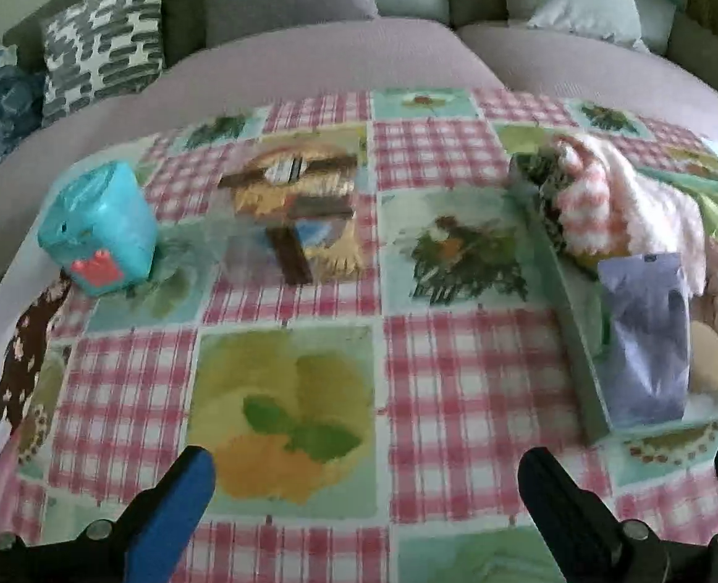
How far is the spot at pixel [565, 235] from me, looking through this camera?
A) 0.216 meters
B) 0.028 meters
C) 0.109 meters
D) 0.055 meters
A) 0.216 meters
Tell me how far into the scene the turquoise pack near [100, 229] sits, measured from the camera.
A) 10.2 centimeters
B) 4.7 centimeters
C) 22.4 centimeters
C) 22.4 centimeters
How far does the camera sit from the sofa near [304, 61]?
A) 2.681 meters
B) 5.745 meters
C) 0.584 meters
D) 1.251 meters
C) 0.584 meters
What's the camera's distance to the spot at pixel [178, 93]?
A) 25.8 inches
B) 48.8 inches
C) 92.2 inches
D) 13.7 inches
A) 25.8 inches
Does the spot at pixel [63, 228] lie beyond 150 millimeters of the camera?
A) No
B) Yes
B) Yes
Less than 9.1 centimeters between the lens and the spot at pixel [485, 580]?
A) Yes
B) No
B) No
